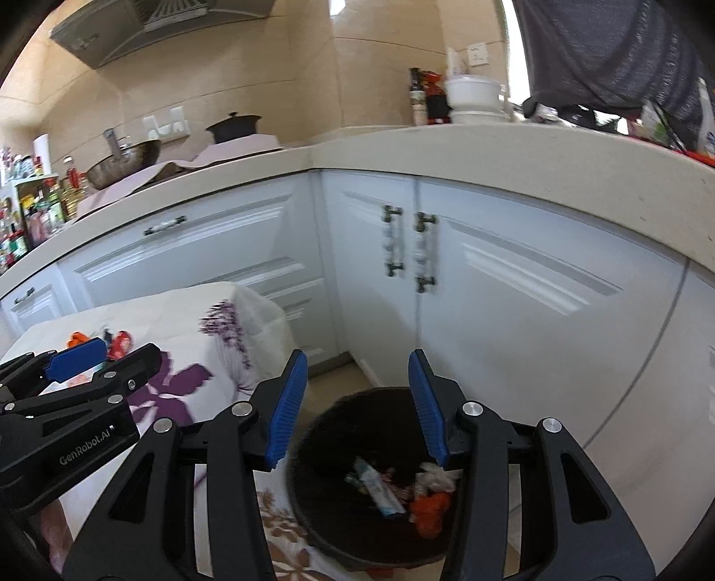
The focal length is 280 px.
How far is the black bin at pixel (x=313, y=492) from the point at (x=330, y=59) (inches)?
About 40.5 inches.
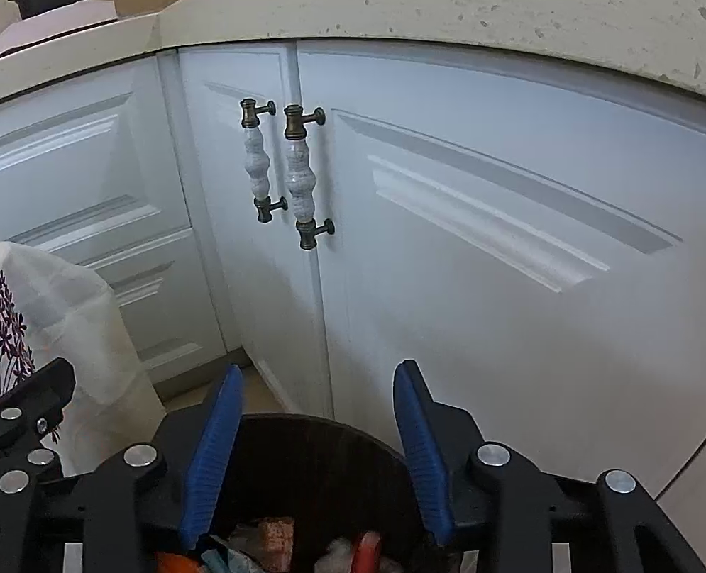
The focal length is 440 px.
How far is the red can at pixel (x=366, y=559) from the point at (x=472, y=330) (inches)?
About 9.0 inches.
